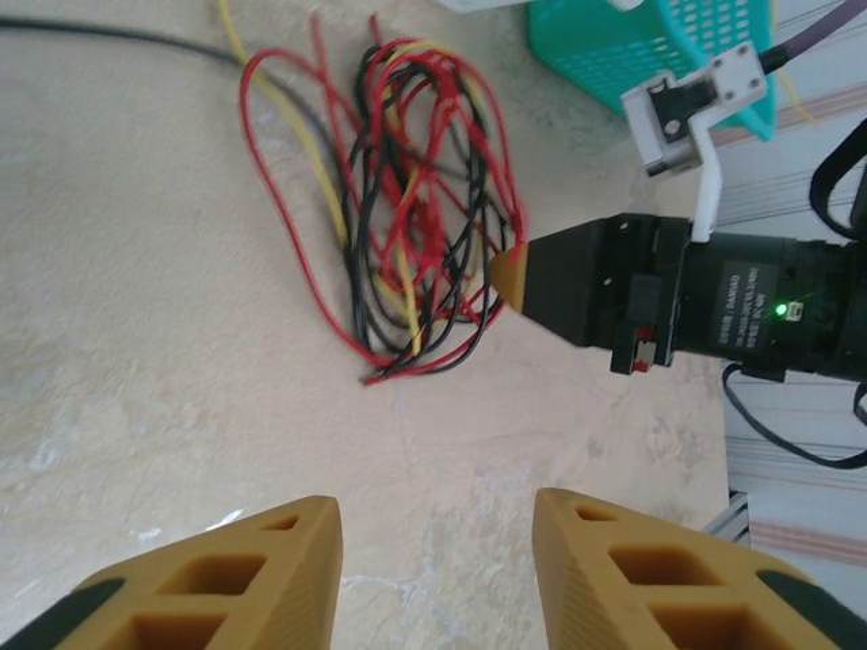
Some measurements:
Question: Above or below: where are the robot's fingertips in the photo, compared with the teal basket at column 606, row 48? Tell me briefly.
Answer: In the photo, the robot's fingertips are below the teal basket at column 606, row 48.

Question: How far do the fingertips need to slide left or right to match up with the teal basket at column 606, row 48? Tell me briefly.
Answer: For the teal basket: 11.3 cm right.

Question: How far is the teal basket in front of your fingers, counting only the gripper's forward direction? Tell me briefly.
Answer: 31.6 cm from the fingertips.

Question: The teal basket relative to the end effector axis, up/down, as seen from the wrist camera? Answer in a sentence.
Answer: Move 8.2 cm up.

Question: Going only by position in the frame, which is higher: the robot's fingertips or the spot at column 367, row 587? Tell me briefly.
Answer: The robot's fingertips are higher in the frame.

